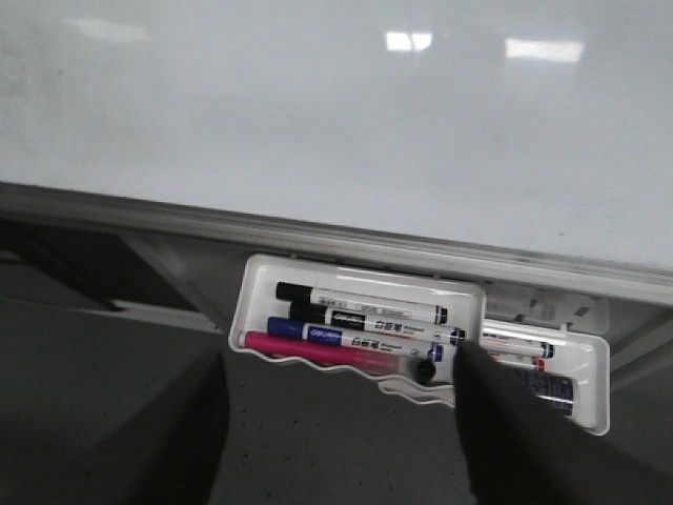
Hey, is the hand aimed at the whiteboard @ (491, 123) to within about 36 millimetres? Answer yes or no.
No.

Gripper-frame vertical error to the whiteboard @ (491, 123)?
Up by 38 millimetres.

